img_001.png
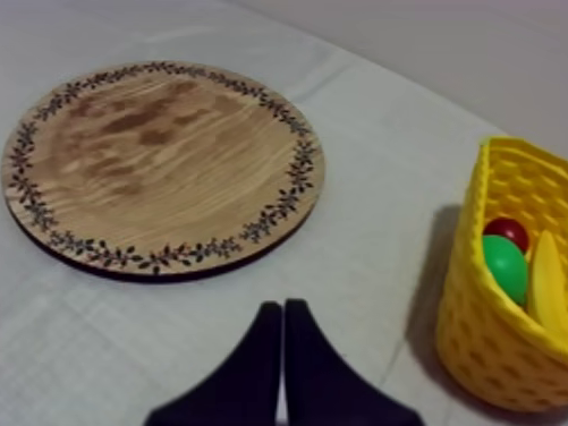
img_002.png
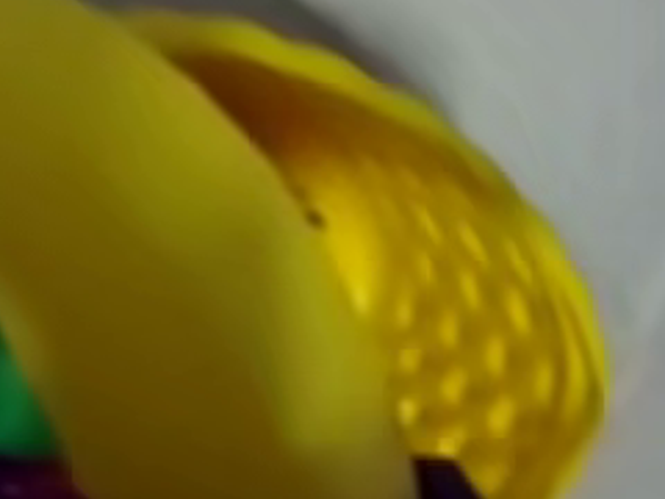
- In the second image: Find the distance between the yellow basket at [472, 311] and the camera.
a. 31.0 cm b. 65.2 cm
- a. 31.0 cm
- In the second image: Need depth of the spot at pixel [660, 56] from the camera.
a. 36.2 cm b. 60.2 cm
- a. 36.2 cm
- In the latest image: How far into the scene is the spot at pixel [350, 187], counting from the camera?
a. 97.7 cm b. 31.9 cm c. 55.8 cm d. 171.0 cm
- b. 31.9 cm
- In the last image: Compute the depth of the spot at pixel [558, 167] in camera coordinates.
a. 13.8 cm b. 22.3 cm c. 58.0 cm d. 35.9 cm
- d. 35.9 cm
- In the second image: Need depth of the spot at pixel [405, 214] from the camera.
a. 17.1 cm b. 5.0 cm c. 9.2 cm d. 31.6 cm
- d. 31.6 cm
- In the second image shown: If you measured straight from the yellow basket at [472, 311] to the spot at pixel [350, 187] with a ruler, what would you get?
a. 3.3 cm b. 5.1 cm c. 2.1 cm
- b. 5.1 cm
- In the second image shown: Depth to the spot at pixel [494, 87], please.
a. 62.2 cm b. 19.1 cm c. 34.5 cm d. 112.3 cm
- c. 34.5 cm
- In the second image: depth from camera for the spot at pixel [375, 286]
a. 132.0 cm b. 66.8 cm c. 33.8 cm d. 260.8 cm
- c. 33.8 cm
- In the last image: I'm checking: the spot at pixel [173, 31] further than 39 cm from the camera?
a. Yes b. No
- b. No
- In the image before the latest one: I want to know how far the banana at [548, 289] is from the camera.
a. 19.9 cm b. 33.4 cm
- b. 33.4 cm
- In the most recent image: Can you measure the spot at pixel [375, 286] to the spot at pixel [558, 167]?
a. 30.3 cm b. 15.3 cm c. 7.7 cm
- c. 7.7 cm
